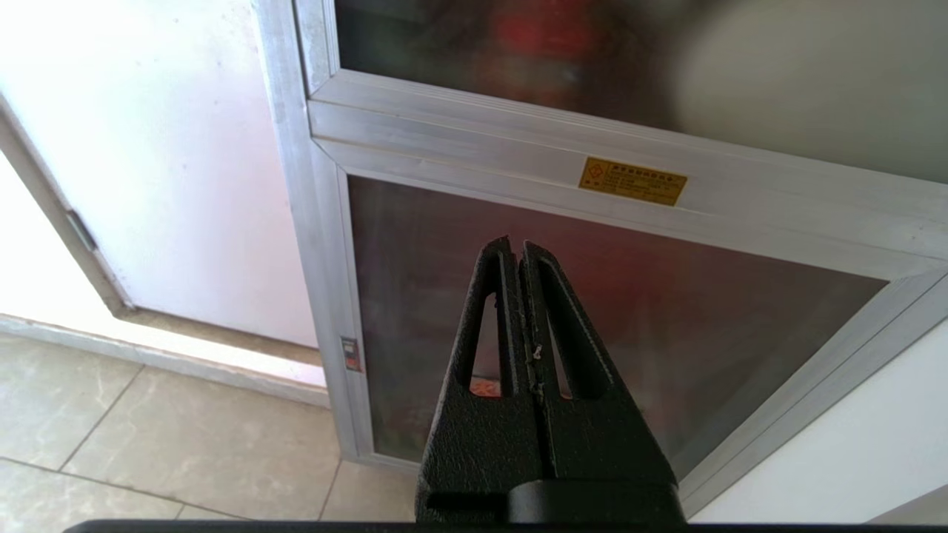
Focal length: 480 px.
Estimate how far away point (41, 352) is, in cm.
120.2
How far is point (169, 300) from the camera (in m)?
1.07
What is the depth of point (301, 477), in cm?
107.6
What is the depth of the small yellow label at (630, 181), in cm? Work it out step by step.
True size ≈ 8.6 cm
Opposite edges: (582, 171), (683, 192)
Size in the image = sqrt((683 - 582)^2 + (192 - 171)^2) = 103 px
Depth = focal length * true size / size in the image = 480 * 8.6 / 103 = 40.1 cm
